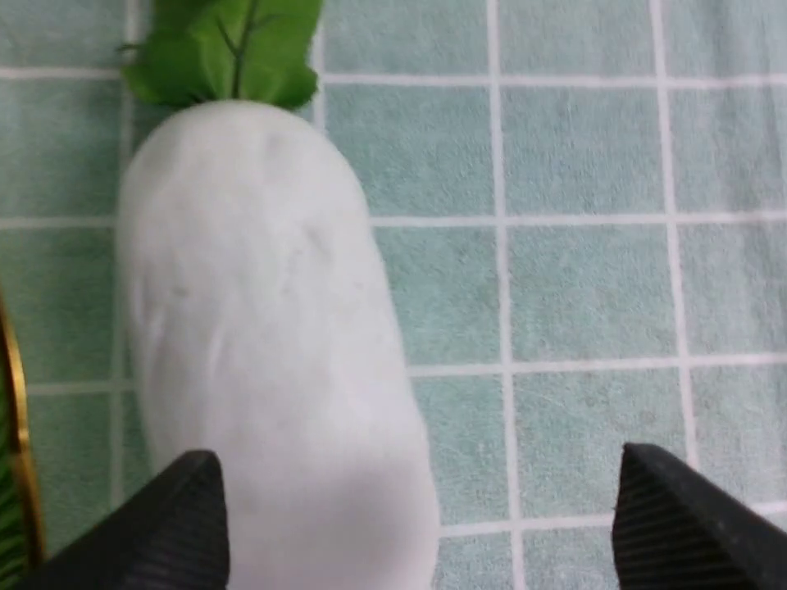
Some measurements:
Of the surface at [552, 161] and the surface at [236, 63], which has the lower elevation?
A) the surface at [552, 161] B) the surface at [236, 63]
A)
